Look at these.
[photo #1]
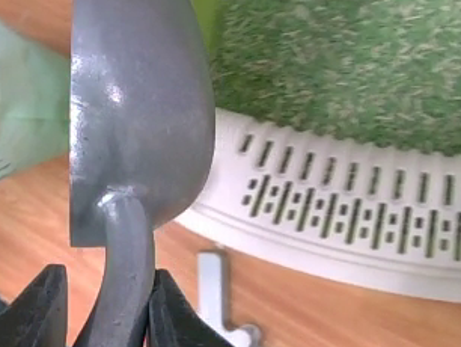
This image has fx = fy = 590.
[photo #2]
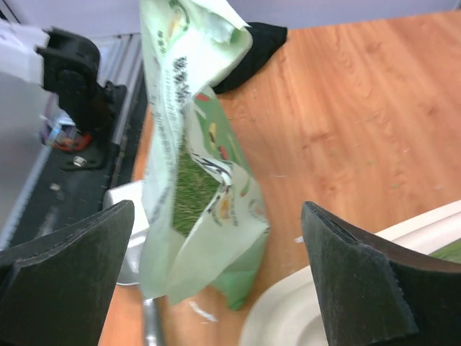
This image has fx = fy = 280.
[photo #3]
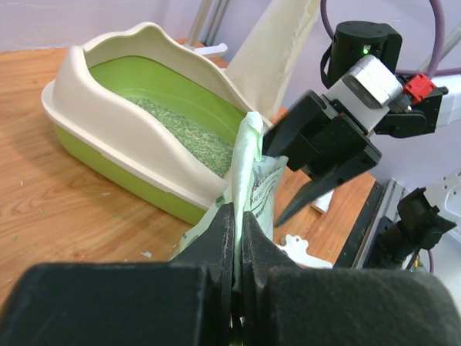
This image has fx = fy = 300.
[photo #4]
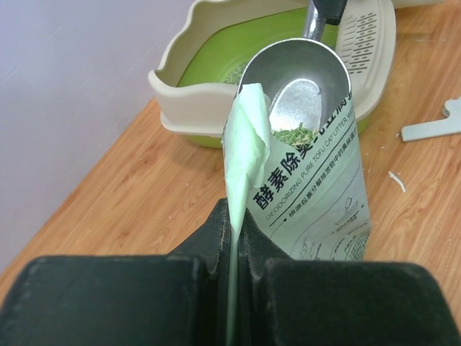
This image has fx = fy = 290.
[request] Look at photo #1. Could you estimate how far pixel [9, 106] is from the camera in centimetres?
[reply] Approximately 33.5 centimeters.
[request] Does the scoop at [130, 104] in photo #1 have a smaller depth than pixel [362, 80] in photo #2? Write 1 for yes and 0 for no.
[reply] 1
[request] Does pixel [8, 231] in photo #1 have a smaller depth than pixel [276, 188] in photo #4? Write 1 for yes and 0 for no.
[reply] 0
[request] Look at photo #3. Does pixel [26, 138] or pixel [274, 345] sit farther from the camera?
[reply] Pixel [26, 138].
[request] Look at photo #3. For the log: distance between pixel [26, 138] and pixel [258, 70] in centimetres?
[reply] Approximately 40.8 centimeters.
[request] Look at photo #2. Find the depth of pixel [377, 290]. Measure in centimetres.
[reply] Approximately 7.5 centimeters.
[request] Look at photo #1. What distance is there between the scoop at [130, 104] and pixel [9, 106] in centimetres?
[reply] Approximately 22.3 centimeters.
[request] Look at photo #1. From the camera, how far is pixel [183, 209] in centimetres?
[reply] Approximately 16.1 centimeters.
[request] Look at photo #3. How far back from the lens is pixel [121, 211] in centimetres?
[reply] Approximately 43.5 centimeters.
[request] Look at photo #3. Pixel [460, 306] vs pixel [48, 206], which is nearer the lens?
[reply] Pixel [48, 206].
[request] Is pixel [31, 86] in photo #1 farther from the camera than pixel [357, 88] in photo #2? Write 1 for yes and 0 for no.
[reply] 0
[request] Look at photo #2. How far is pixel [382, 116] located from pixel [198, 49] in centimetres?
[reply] Approximately 36.6 centimeters.
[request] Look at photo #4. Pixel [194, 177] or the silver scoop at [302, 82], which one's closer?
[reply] The silver scoop at [302, 82].
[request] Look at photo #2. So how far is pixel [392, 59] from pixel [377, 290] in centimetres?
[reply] Approximately 57.1 centimeters.
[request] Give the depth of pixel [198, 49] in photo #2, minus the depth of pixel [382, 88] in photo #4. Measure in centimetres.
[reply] -16.0 centimeters.
